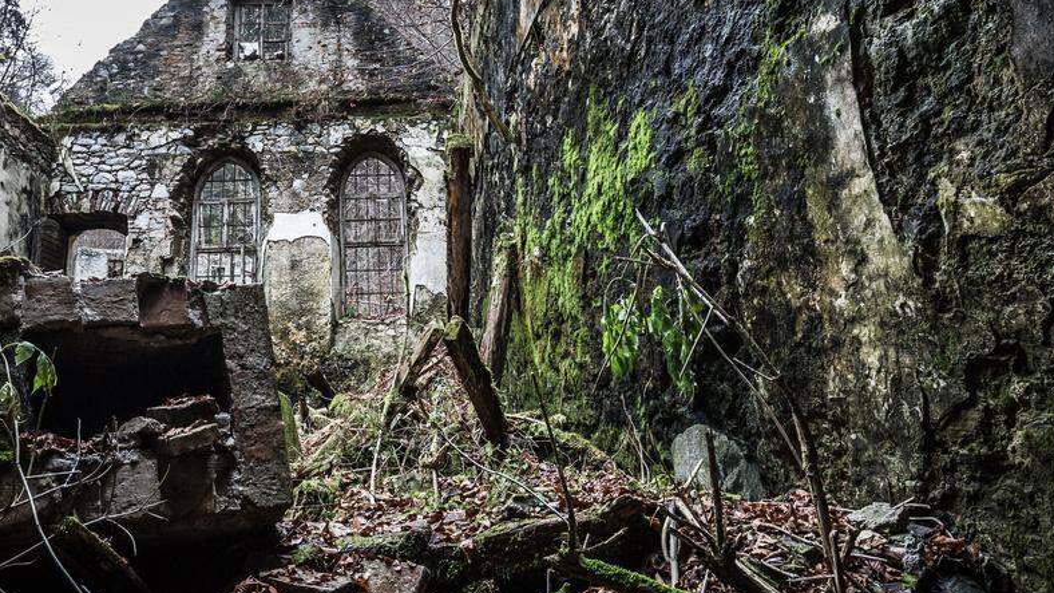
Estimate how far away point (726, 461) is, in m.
2.750
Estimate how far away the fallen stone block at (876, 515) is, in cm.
194.8
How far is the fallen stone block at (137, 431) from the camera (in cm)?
293.6
